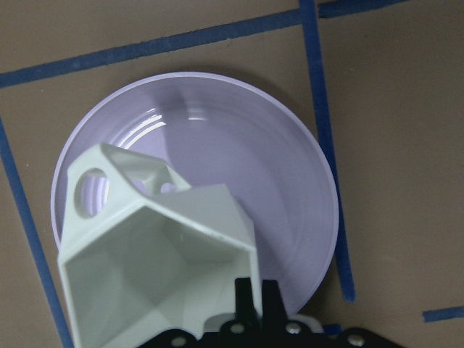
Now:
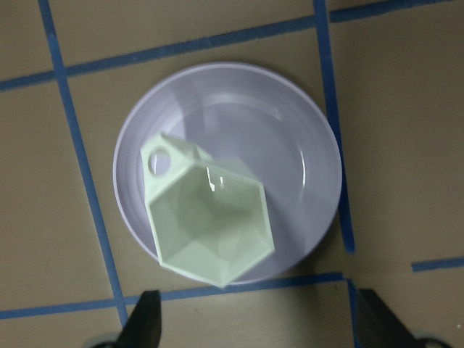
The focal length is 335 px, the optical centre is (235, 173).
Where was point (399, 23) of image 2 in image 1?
[405, 18]
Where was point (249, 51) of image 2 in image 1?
[219, 54]
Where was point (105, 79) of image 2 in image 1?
[40, 91]
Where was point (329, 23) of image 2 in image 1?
[318, 19]
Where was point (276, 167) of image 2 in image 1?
[256, 198]
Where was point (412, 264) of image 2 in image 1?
[424, 313]
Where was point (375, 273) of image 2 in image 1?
[381, 324]
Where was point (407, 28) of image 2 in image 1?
[415, 24]
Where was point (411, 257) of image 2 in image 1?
[422, 305]
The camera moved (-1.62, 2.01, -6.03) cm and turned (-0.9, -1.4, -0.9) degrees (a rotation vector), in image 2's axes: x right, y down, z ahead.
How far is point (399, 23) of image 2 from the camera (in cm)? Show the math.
Same point in image 1: (405, 18)
Lens distortion: small
Without the rotation = (405, 18) rotated by (0.9, 1.4, 0.9) degrees = (419, 12)
Shift in x = 419 − 399 = 20 px
Pixels from centre = 419 − 235 = 184 px
Depth = (focal length × move right − pixels from centre × move ahead) ÷ shift = (335 × (-1.62) − 184 × (-6.03)) ÷ 20 = (-542.7 − (-1109.52)) ÷ 20 = 566.82 ÷ 20 = 28.3 cm
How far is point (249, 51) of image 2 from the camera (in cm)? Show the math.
Same point in image 1: (219, 54)
Lens distortion: small
Without the rotation = (219, 54) rotated by (0.9, 1.4, 0.9) degrees = (229, 48)
Shift in x = 229 − 249 = -20 px
Pixels from centre = 229 − 235 = -6 px
Depth = (focal length × move right − pixels from centre × move ahead) ÷ shift = (335 × (-1.62) − (-6) × (-6.03)) ÷ (-20) = (-542.7 − 36.18) ÷ (-20) = -578.88 ÷ (-20) = 28.9 cm
